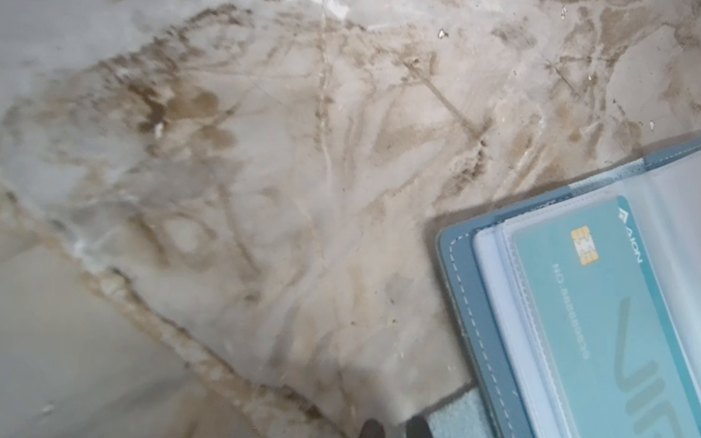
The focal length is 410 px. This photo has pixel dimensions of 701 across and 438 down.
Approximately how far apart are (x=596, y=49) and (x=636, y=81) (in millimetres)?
24

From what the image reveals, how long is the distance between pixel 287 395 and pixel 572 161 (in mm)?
120

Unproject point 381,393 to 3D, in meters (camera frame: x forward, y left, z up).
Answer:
(0.104, -0.009, -0.041)

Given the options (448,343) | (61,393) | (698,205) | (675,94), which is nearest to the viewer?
(61,393)

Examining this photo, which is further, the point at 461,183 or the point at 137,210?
the point at 461,183

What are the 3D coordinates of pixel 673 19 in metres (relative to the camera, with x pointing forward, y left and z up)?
(0.184, -0.160, 0.092)

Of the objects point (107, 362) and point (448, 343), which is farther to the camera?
point (448, 343)

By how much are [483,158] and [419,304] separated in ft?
0.164

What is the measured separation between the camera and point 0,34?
96mm

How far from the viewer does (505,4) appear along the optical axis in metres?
0.147

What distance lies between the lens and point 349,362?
0.103 meters

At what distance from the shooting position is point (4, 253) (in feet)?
0.291

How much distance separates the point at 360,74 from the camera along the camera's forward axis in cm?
12.2

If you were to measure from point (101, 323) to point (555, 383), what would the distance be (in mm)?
112

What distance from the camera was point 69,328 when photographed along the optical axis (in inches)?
3.50

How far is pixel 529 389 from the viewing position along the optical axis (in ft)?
0.354

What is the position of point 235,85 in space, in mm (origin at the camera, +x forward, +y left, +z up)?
(109, 29, 33)

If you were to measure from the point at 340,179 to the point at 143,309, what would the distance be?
2.10 inches

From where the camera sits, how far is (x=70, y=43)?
0.100m

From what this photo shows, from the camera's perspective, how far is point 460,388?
11.1cm

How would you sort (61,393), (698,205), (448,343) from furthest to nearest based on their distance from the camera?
(698,205), (448,343), (61,393)
